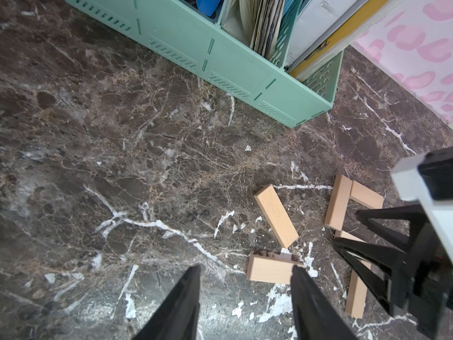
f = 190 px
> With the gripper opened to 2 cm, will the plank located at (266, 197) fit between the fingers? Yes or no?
no
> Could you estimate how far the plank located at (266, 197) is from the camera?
282 mm
